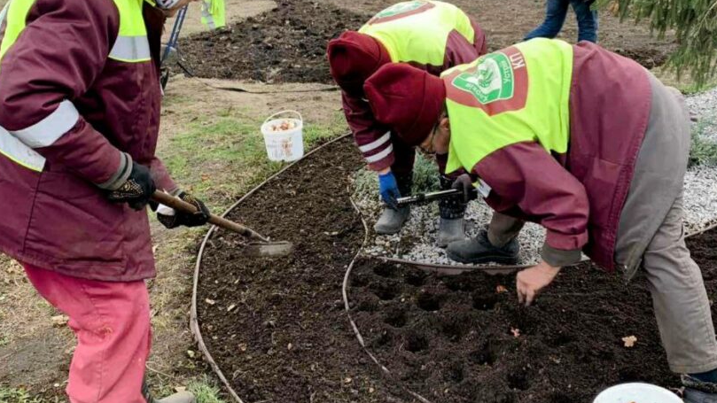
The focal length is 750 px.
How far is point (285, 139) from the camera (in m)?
5.01
